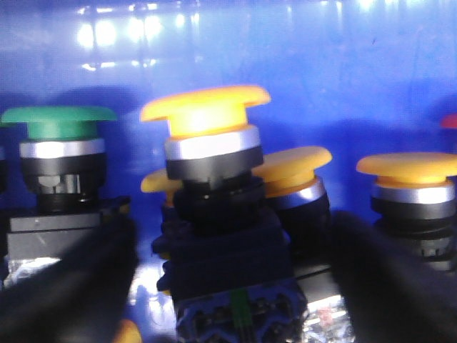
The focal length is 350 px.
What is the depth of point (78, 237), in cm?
12.6
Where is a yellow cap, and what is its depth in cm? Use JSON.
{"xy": [210, 111], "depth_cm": 9.6}
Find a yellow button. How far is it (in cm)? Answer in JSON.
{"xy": [408, 169], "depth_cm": 12.8}
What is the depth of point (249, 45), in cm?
15.7
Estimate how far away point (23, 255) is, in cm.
12.6
